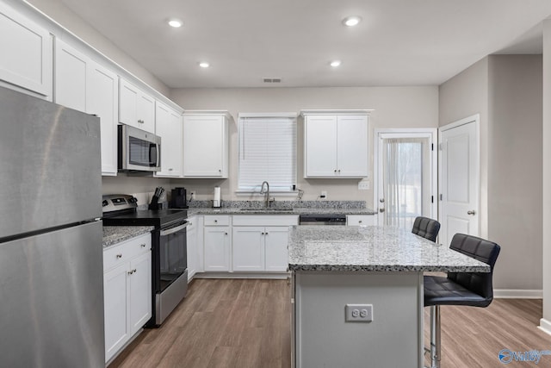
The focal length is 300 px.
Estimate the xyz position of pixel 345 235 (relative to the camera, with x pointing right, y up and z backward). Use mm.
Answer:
(497, -366, -2121)

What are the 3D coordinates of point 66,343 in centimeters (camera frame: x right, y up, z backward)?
(-101, -77, -145)

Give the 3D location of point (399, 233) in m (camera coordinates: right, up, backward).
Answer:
(0.93, -0.37, -2.25)

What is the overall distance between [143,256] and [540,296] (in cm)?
416

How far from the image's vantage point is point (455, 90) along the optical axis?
396cm

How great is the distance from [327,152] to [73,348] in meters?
3.43

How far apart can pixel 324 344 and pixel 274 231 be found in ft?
7.94

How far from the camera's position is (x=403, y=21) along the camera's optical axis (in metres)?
2.60

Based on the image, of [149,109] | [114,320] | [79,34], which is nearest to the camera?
[114,320]

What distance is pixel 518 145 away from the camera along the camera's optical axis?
3303mm

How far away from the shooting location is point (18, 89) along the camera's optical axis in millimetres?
1585

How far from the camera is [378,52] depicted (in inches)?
128

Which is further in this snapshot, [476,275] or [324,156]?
[324,156]

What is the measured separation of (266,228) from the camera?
12.7ft

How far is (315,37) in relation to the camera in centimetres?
290

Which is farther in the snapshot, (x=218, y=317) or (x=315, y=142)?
(x=315, y=142)

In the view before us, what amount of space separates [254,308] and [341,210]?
1733mm

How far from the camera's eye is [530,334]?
2523 mm

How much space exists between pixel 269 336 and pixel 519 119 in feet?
11.4

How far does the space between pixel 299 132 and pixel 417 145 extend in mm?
1759

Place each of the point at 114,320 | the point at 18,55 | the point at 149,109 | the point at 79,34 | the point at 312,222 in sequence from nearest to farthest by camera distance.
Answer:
the point at 18,55 → the point at 114,320 → the point at 79,34 → the point at 149,109 → the point at 312,222

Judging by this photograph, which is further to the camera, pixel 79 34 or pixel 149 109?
pixel 149 109

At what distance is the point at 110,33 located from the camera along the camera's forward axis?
2.82 metres
